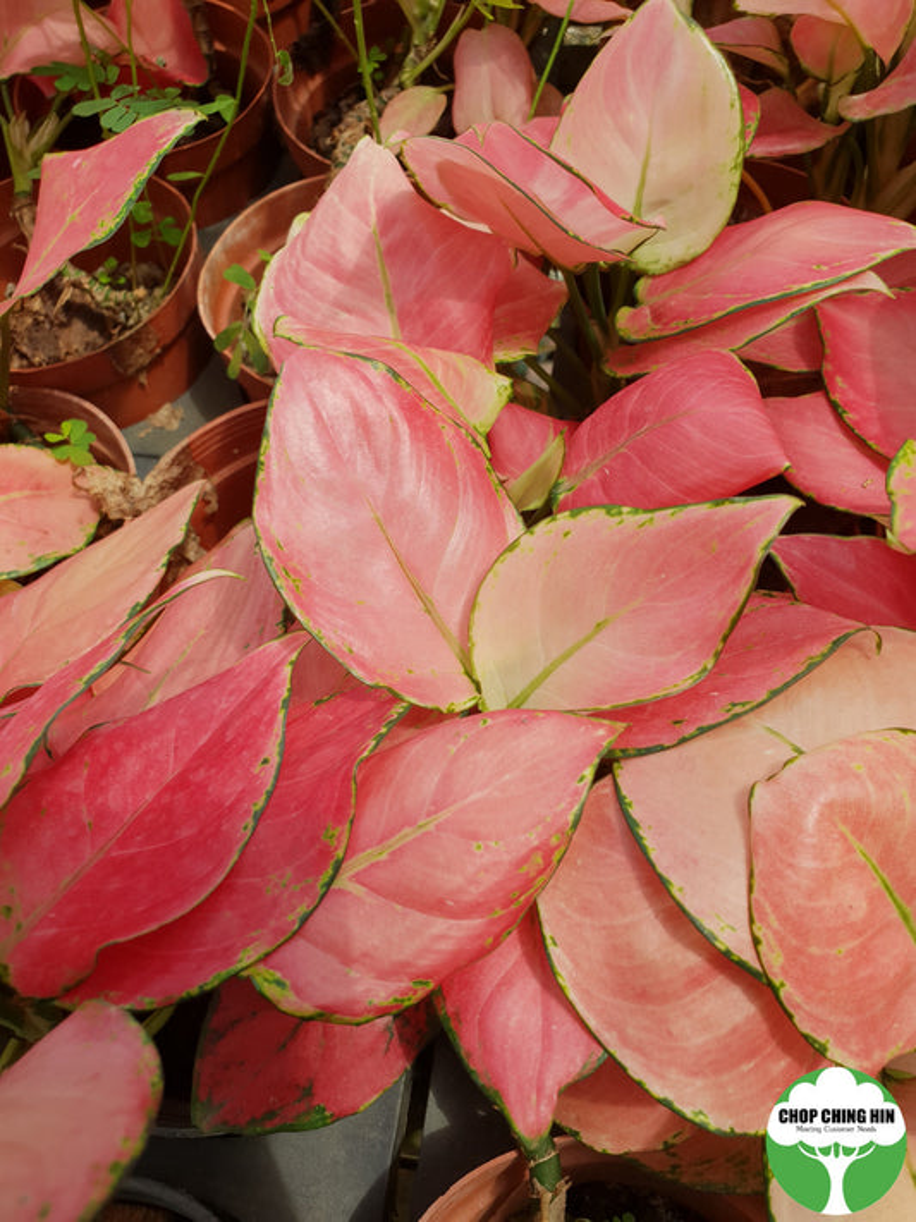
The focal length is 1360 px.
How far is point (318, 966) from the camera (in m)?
0.49
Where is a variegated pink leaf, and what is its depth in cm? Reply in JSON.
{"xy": [439, 861], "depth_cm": 49.8}
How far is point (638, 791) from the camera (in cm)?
53.4
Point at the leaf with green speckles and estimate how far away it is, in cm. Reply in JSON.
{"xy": [294, 1064], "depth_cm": 55.9}
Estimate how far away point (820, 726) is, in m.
0.55
